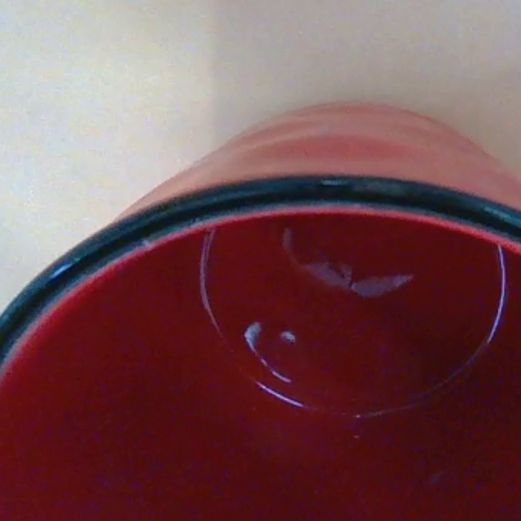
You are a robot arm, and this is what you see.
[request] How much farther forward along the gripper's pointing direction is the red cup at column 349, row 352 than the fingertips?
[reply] 4.5 cm from the fingertips.
